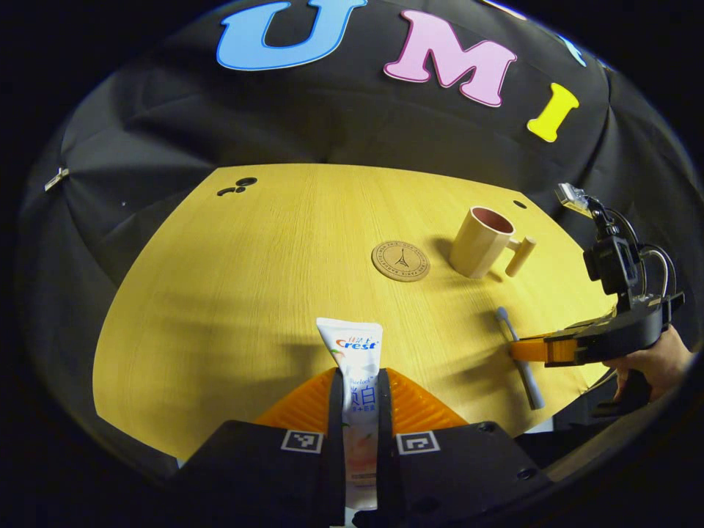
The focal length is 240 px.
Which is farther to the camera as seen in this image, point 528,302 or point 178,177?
point 178,177

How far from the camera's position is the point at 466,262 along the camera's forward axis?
0.330m

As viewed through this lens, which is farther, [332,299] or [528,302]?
[528,302]

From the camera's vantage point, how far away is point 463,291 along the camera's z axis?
31.3 centimetres

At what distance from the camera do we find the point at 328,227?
386 millimetres

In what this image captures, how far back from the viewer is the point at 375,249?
1.166 ft

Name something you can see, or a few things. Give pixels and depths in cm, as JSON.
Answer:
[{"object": "wooden desktop", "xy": [246, 293], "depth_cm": 26.7}, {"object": "toothpaste", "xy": [357, 396], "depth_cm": 11.0}, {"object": "toothbrush", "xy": [530, 386], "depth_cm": 19.1}]

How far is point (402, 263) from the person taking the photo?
1.107 feet

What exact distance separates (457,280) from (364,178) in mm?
381

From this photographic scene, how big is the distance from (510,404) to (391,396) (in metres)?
0.215

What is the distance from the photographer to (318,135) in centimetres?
52.1

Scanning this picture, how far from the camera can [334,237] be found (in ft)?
1.206

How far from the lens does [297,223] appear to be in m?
0.385

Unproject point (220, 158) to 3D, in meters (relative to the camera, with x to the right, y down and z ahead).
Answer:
(-0.373, -0.336, 0.523)

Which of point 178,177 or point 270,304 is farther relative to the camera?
point 178,177

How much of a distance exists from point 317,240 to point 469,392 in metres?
0.313

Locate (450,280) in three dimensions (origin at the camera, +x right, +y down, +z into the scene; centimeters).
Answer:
(14.7, 2.7, 32.7)

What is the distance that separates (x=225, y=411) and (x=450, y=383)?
0.234m
